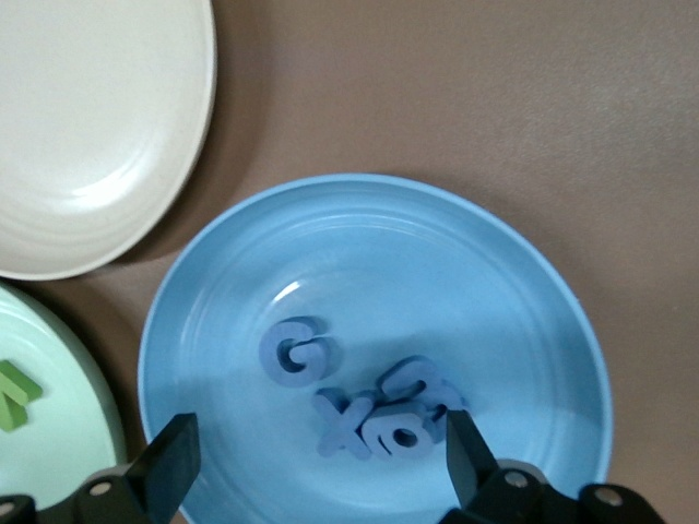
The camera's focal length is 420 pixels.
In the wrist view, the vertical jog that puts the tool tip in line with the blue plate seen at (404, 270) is 55 millimeters up.
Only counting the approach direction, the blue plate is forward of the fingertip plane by 20 millimeters.
